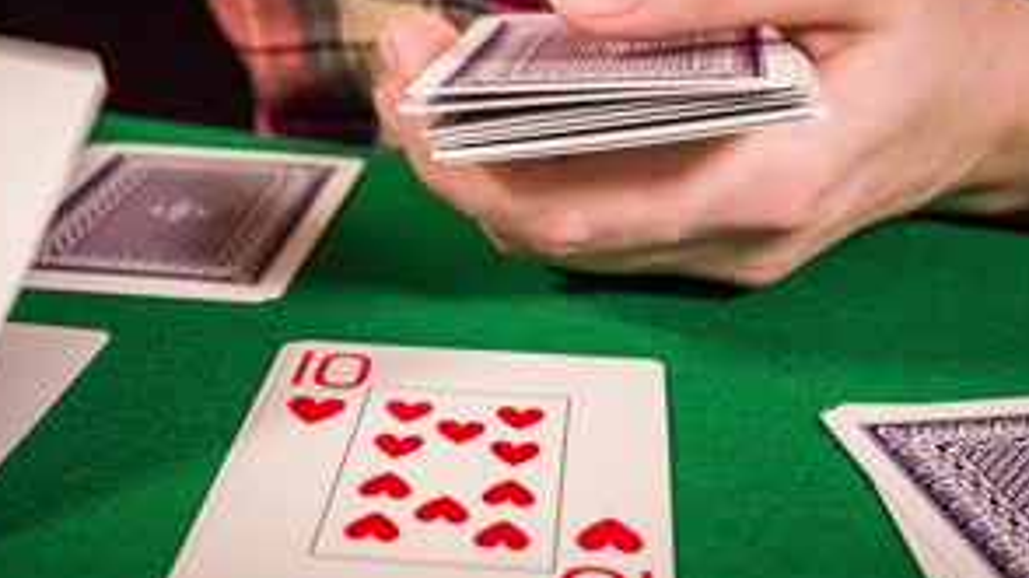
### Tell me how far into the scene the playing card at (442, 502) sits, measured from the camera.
Approximately 216 millimeters.

